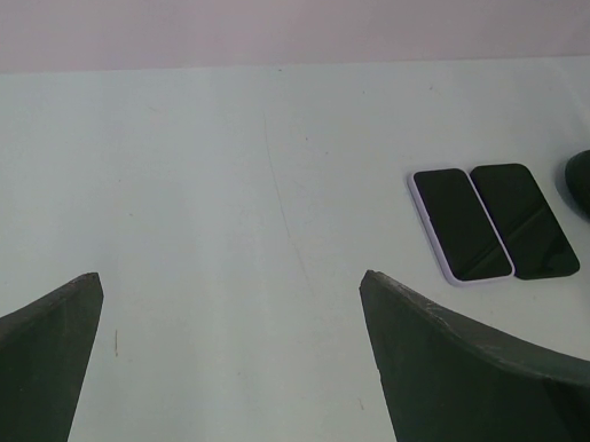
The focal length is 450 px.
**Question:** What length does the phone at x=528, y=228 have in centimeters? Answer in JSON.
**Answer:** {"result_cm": 14.9}

